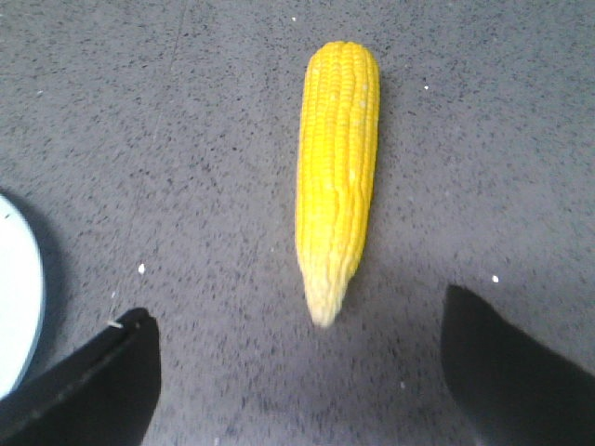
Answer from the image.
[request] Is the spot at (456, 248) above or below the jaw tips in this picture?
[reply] Above.
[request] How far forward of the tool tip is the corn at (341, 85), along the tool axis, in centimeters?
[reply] Roughly 20cm.
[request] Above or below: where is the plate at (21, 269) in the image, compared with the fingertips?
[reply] Above.
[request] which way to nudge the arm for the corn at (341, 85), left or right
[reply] Right.
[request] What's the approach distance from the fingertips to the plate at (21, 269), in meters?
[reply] Roughly 0.15m.
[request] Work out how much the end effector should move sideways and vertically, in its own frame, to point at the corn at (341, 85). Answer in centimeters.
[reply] Right: 3cm, then up: 4cm.
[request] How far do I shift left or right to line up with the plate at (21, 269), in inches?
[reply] Left: 7in.
